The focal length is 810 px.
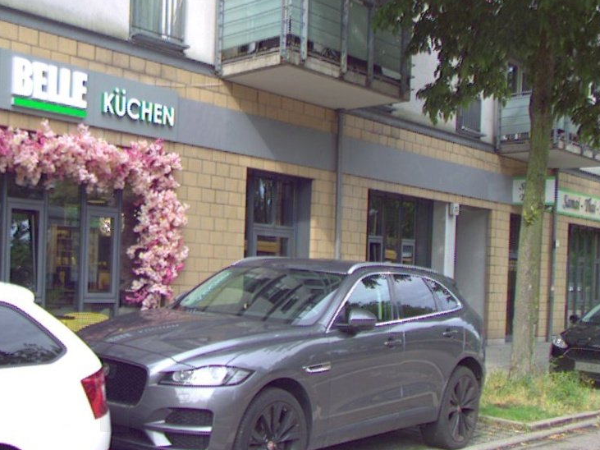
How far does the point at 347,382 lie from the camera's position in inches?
250

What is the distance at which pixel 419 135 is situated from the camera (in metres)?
17.0

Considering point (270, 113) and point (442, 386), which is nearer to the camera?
point (442, 386)

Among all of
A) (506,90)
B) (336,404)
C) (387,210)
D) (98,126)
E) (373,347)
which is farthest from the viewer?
(387,210)

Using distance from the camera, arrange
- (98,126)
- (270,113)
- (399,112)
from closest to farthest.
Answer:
(98,126), (270,113), (399,112)

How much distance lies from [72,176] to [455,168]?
9714 mm

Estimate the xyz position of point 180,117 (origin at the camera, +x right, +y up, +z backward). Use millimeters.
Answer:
(-1719, 1482, -11683)

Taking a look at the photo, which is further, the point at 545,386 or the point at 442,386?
the point at 545,386

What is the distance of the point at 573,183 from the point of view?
2303cm

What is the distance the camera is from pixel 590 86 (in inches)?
509

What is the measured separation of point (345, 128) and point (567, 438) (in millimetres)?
7295

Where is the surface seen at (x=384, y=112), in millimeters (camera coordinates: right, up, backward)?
(1478, 2004, -16130)

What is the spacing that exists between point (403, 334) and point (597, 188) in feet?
61.3

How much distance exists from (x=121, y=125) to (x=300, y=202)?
457 centimetres

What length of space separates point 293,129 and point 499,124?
24.9 ft

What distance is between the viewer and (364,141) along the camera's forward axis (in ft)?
50.6

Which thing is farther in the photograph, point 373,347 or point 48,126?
point 48,126

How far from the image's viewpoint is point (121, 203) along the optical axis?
11.3m

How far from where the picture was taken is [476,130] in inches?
750

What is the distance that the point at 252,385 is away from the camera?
539 cm

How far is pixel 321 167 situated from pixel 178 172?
11.2 ft

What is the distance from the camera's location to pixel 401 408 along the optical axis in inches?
277

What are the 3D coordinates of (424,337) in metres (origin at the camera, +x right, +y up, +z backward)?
(1.03, -0.93, -7.37)
